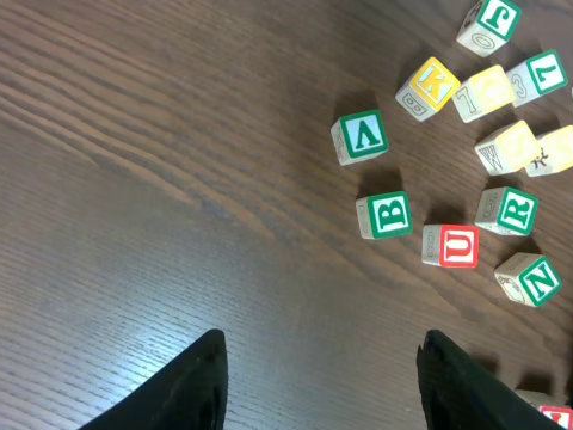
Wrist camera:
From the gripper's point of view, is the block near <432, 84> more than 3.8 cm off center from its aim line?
yes
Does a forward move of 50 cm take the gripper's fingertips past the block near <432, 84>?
yes
